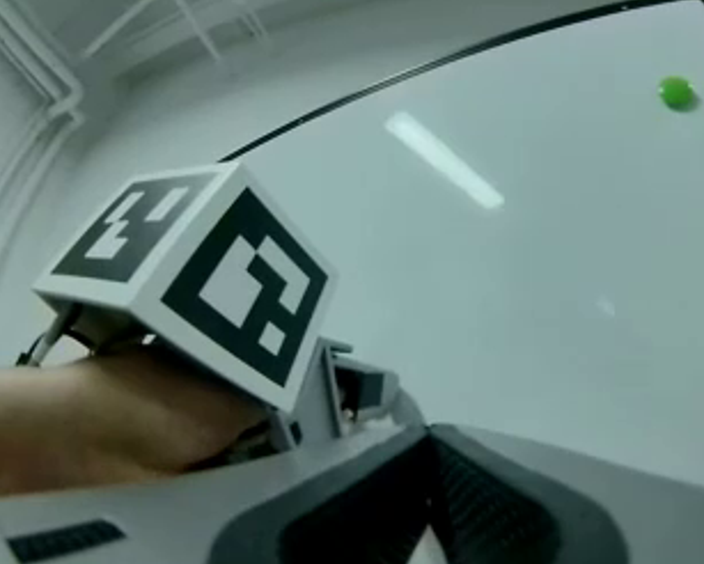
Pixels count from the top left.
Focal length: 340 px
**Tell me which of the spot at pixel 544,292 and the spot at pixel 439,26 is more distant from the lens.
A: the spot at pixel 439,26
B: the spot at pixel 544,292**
A

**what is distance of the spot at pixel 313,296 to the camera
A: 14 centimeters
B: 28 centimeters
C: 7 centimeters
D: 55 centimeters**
A

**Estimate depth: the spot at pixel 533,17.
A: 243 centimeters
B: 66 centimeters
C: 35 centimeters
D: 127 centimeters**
D

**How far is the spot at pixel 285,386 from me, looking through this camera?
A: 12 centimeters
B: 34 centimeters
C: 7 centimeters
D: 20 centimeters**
A

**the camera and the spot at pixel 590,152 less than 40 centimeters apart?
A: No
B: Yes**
B

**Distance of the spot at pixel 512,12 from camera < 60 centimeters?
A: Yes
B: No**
B

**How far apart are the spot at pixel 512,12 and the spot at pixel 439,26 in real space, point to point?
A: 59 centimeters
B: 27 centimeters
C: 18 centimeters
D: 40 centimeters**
D

